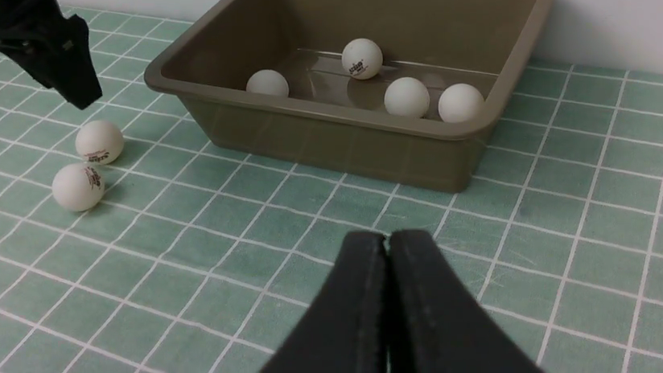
Question: How wide is the white table tennis ball @ (77, 186) from the gripper's point of view? I need it in inches. Leave out the unit.
Answer: 1.6

Question: How much distance separates the camera from the white table tennis ball @ (77, 186)? I need it in inches. Leave out the unit.
Answer: 24.0

